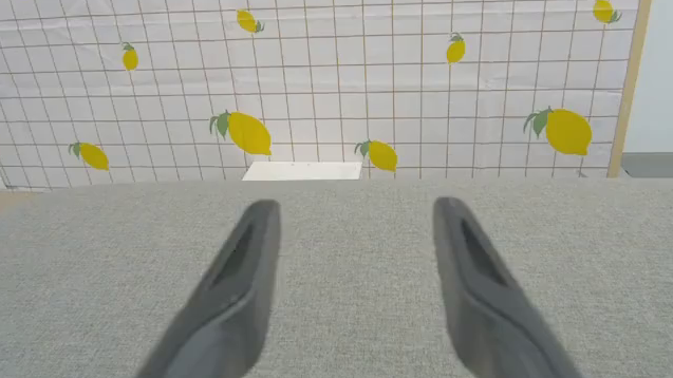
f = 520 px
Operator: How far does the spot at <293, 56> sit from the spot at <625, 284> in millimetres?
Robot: Straight line: 735 millimetres.
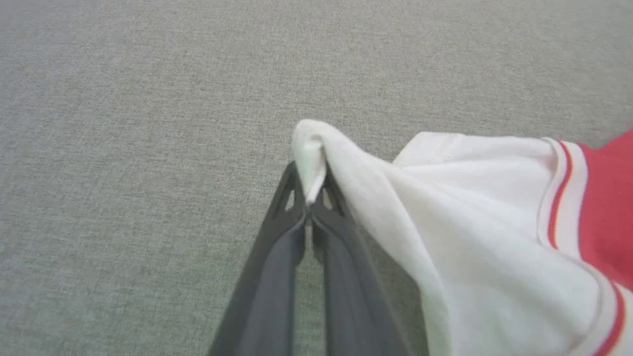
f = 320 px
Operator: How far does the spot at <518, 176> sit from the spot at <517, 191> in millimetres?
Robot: Straight line: 7 millimetres.
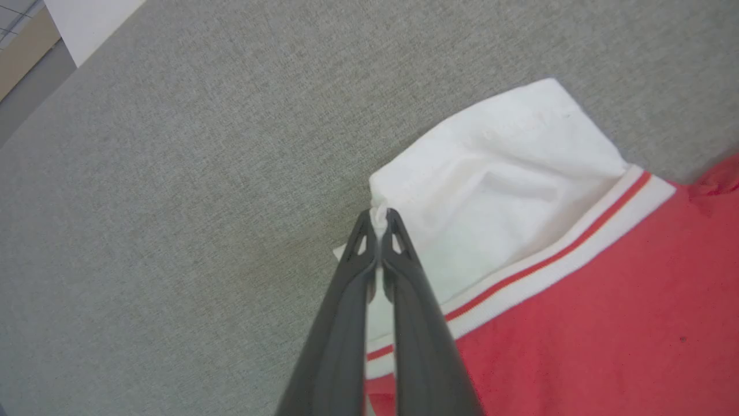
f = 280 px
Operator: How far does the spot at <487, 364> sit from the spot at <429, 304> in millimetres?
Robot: Straight line: 97 millimetres.
